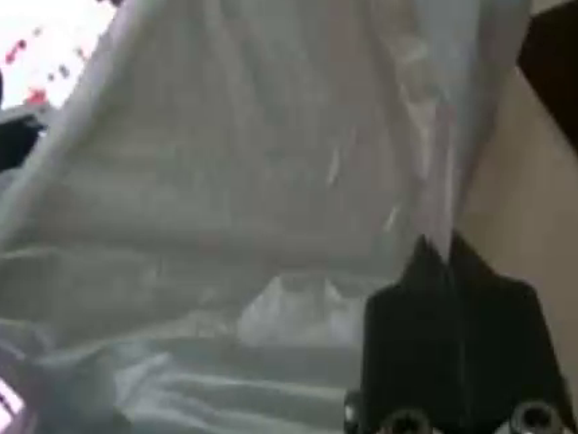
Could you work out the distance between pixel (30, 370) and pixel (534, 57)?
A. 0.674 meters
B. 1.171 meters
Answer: A. 0.674 meters
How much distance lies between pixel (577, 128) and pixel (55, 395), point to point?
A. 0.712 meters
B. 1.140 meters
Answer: A. 0.712 meters
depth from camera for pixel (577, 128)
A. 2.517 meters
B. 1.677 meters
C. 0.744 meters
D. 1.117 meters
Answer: C. 0.744 meters
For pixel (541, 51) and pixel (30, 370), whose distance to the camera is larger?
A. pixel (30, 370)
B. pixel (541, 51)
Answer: B. pixel (541, 51)
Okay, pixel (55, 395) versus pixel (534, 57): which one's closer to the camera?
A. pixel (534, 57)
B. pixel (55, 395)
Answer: B. pixel (55, 395)
